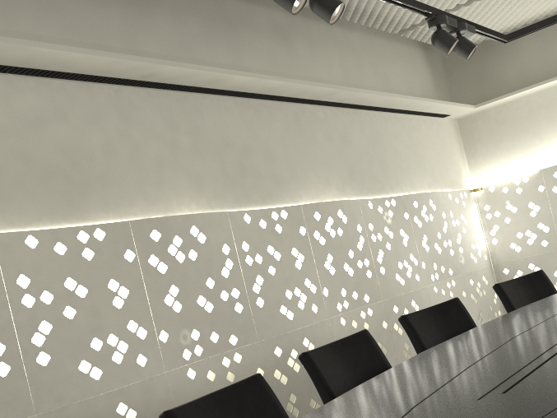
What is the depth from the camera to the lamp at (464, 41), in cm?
369.0
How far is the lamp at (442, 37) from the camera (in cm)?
350.1
